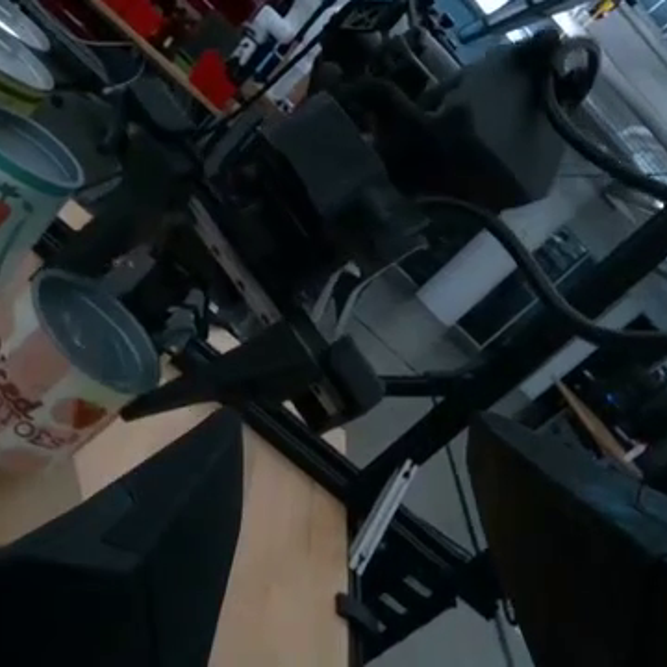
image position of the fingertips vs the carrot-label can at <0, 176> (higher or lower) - lower
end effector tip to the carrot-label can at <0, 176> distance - 0.248 m
